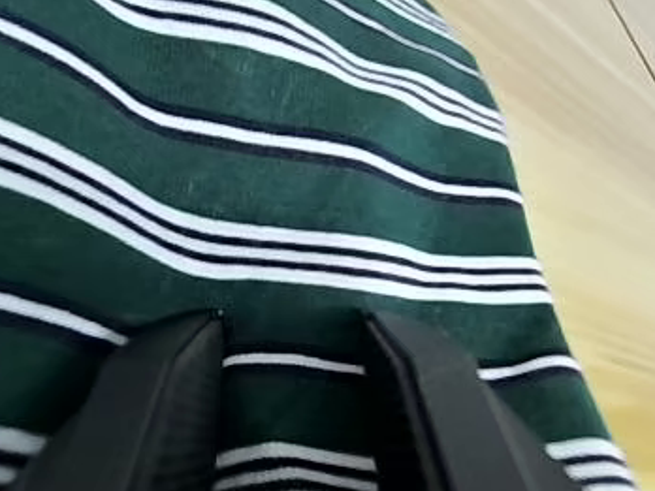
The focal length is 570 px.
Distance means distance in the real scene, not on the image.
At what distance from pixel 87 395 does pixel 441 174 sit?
10.3 cm

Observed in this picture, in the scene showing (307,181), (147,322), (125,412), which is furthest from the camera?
(307,181)

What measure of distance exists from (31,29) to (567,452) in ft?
0.434

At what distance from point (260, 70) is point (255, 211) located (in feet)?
0.112

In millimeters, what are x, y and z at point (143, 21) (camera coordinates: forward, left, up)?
(114, 36, 44)

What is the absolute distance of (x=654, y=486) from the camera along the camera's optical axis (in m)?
0.169

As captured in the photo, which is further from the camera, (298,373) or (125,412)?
(298,373)

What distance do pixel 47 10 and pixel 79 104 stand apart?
0.072ft

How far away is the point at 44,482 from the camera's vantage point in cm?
6.1

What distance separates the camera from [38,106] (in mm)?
91

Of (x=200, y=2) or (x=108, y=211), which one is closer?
(x=108, y=211)

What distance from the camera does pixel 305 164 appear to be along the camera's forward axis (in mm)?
121

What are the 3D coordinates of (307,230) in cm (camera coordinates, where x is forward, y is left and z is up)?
(11.6, 0.4, 0.3)

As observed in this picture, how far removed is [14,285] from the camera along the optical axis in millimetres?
79

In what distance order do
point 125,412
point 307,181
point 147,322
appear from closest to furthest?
point 125,412 → point 147,322 → point 307,181

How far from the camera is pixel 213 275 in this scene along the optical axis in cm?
10.3

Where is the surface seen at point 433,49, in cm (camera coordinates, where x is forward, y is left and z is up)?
(19.4, -3.5, 6.4)

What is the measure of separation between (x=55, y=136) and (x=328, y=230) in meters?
0.054

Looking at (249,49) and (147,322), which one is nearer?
(147,322)

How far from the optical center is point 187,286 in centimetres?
9.9

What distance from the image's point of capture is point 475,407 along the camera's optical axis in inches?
2.84

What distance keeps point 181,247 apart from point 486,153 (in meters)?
0.099

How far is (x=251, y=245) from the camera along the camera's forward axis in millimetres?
109
